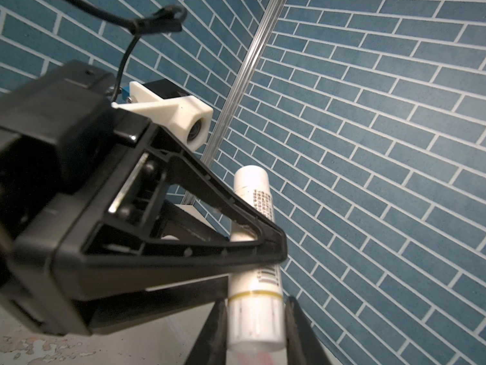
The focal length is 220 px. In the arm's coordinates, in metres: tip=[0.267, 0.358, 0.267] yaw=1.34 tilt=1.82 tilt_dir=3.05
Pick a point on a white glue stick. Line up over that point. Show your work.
White glue stick: pixel (257, 333)
Where the gripper would land: (250, 308)
Error right in the picture ≈ 0.003 m
Error up in the picture ≈ -0.013 m
Picture right, in the arm's axes = (cos(yaw), sin(yaw)) = (cos(1.34), sin(1.34)) = (0.229, 0.973)
Picture up, in the arm's axes = (-sin(yaw), cos(yaw)) = (-0.973, 0.229)
Move = error right × picture right + error up × picture up = 0.003 × (0.229, 0.973) + (-0.013) × (-0.973, 0.229) = (0.013, 0.000) m
Target = tip + move = (0.267, 0.358) + (0.013, 0.000) = (0.280, 0.358) m
Distance to move = √(0.013² + 0.000²) = 0.013 m
Already lined up (within 0.02 m)? 0.013 < 0.02, so yes
